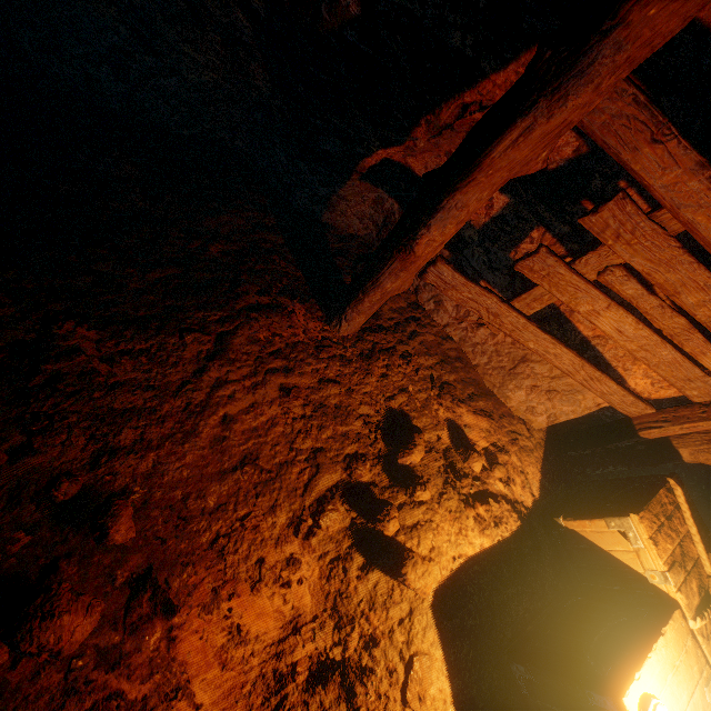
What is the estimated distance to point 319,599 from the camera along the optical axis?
2393 mm

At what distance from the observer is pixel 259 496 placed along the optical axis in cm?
247

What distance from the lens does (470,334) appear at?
3.86 meters

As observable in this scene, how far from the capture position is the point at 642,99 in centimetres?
163

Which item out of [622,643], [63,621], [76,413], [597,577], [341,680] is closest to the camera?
[63,621]

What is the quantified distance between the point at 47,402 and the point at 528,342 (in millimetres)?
3449

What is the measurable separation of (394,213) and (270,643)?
11.6ft

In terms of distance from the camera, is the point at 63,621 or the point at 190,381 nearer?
the point at 63,621

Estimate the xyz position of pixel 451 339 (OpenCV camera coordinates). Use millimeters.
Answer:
(1066, -179, 3943)

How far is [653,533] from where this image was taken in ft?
8.98

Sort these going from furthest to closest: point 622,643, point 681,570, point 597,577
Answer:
point 597,577 → point 681,570 → point 622,643

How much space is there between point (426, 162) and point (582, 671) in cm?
385

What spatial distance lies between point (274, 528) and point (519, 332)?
247cm

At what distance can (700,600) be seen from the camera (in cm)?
270

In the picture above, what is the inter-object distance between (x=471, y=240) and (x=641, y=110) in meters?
1.62

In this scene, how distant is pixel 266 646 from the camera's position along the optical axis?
7.16 ft

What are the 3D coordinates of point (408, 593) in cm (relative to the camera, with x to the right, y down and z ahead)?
(37, 167, 250)

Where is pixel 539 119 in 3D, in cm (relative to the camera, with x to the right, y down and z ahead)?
(80, -103, 155)

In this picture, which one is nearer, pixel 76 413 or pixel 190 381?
pixel 76 413

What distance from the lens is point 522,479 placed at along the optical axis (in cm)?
359

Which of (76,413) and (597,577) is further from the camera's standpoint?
(597,577)

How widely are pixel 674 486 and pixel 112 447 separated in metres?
4.39

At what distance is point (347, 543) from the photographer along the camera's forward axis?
2574 millimetres
